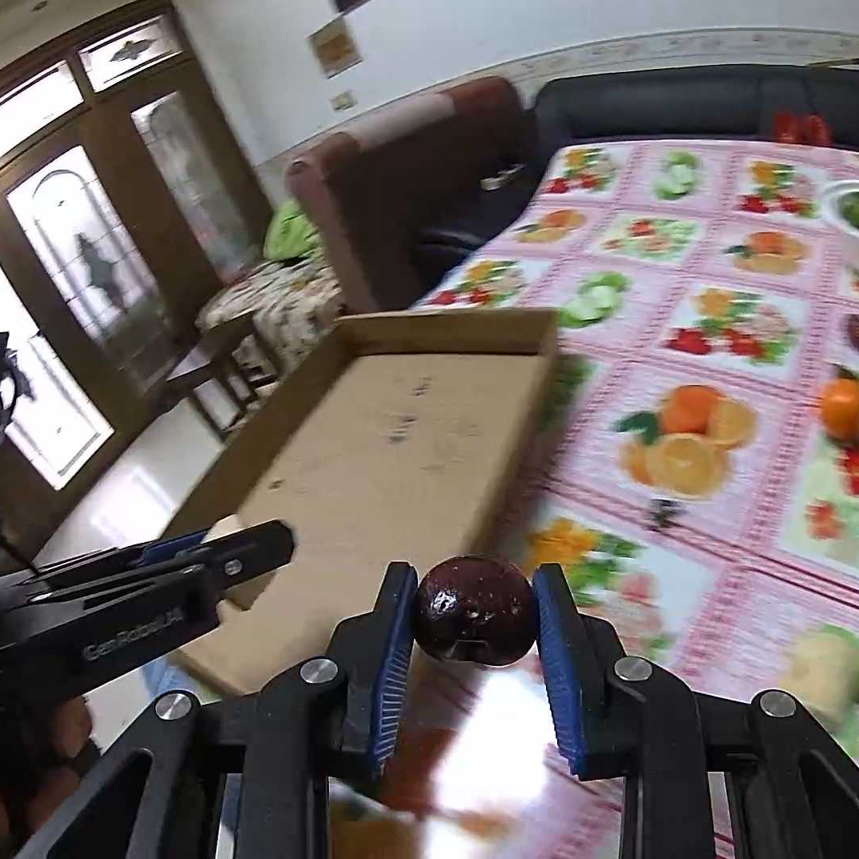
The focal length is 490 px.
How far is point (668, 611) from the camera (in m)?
0.199
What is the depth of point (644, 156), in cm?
49.7
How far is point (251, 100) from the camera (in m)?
2.337
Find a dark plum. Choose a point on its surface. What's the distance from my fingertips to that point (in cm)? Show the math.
Where the fingertips would meet: at (475, 586), depth ≈ 12.9 cm
Dark plum: at (475, 609), depth ≈ 10.8 cm
Ahead = object depth - fingertip depth = 10.8 - 12.9 = -2.1 cm
Right of the fingertips ≈ 0.0 cm
Down from the fingertips ≈ -0.1 cm
Straight-line distance = √(ahead² + right² + down²) = √((-2.1)² + 0.0² + (-0.1)²) = 2.1 cm
